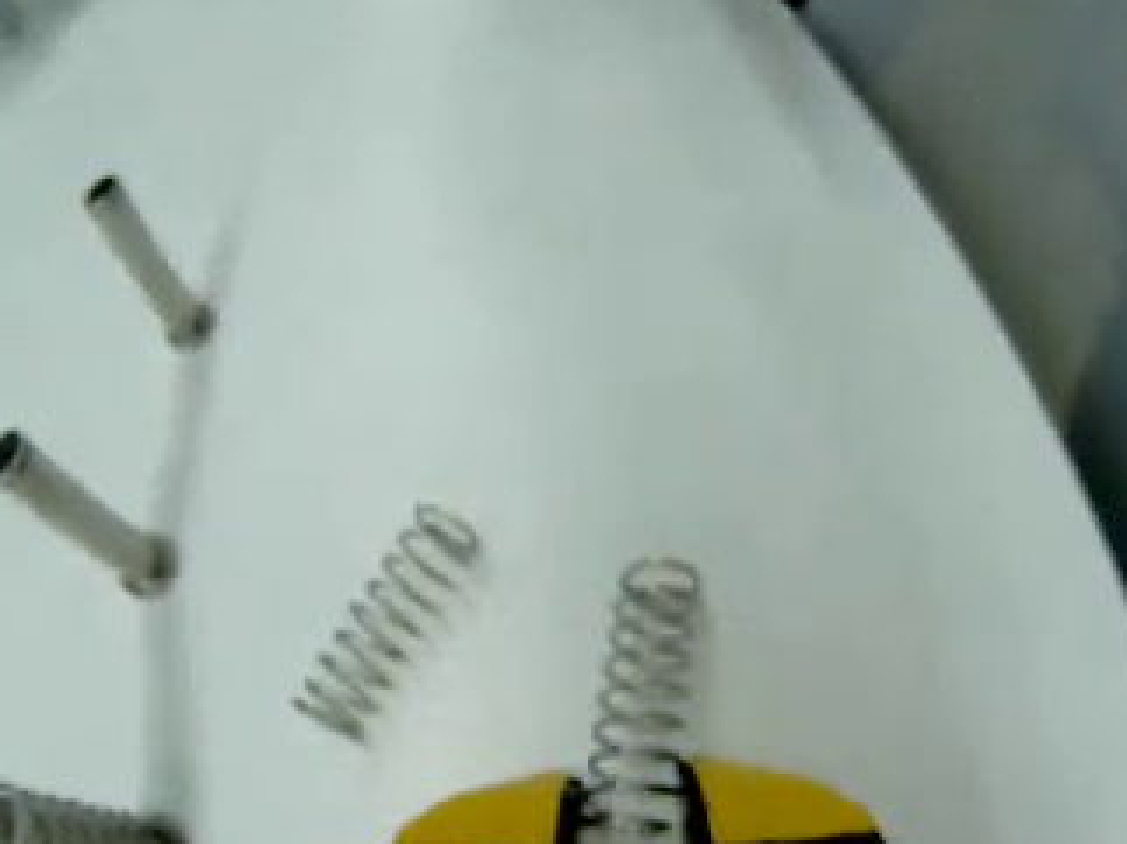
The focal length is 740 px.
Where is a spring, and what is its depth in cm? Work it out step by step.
Position in the image: (652, 576)
Edges: (601, 690), (685, 700)
Apparent size = sqrt((685 - 601)**2 + (700 - 690)**2) = 85 px
Real size ~ 1.7 cm
Depth = focal length * real size / apparent size = 740 * 1.7 / 85 = 14.8 cm
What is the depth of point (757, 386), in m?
0.177
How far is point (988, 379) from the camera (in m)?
0.176
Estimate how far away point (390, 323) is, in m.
0.193
